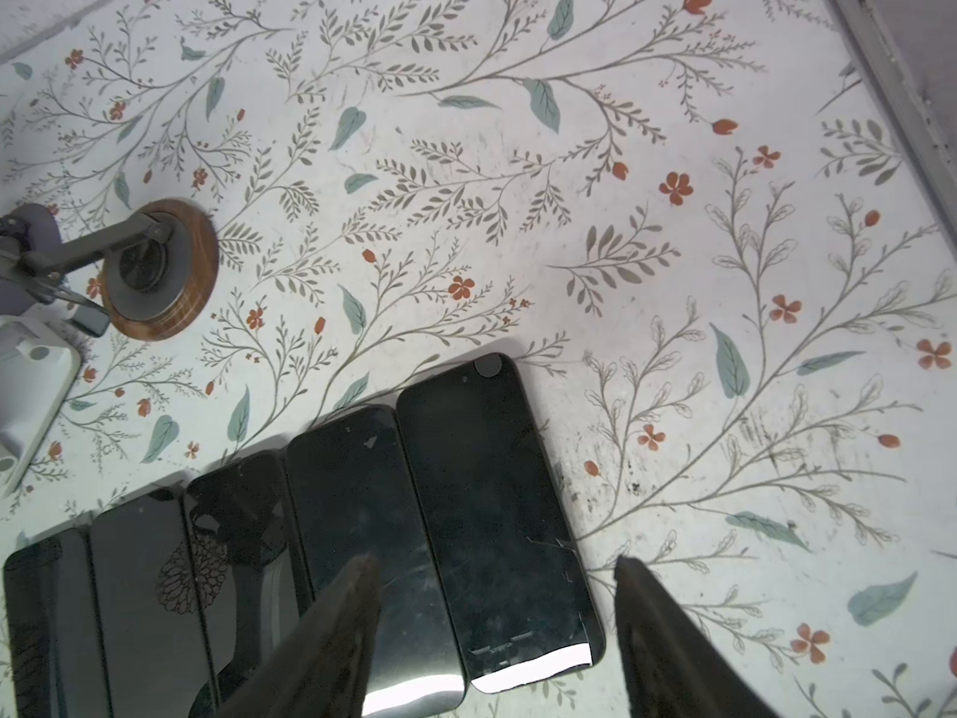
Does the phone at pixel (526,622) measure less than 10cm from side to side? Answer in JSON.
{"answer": true}
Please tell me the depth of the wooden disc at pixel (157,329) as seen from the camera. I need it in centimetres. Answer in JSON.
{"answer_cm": 26.7}
